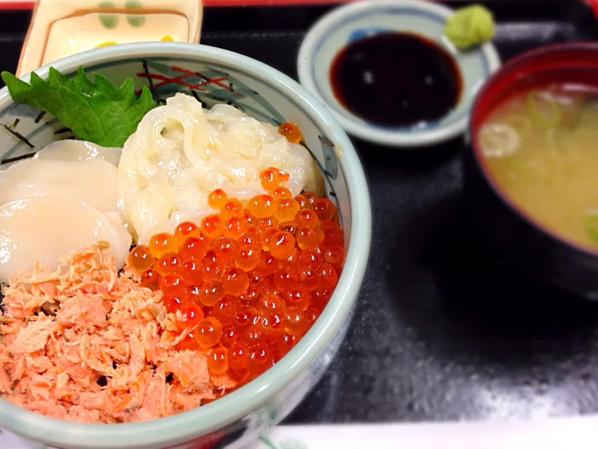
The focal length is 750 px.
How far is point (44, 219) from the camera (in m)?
0.260
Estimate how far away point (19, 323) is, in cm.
24.7
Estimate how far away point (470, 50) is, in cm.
36.6
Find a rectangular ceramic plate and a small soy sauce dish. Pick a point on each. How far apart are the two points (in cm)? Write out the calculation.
Rectangular ceramic plate: pixel (105, 24), depth ~ 33.8 cm
Small soy sauce dish: pixel (394, 71), depth ~ 36.2 cm
Difference across the image ~ 13.5 cm
Depth difference = 36.2 - 33.8 = 2.4 cm
Total distance = sqrt(difference across the image**2 + depth difference**2) = sqrt(13.5**2 + 2.4**2) = 13.7 cm
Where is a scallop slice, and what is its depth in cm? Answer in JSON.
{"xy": [41, 235], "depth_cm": 25.8}
